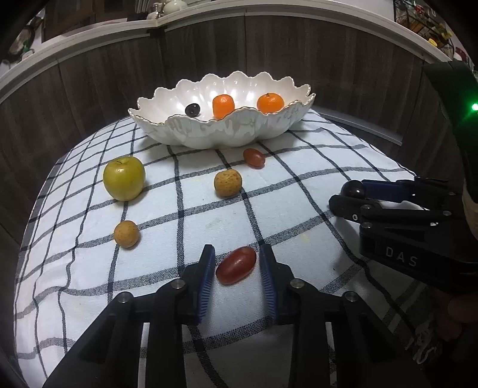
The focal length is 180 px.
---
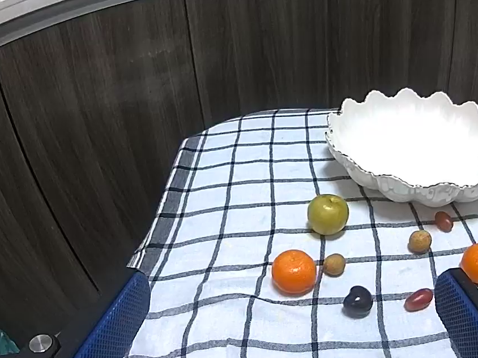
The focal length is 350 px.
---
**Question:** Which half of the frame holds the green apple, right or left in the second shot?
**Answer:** right

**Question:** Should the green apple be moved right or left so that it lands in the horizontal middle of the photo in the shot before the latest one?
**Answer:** right

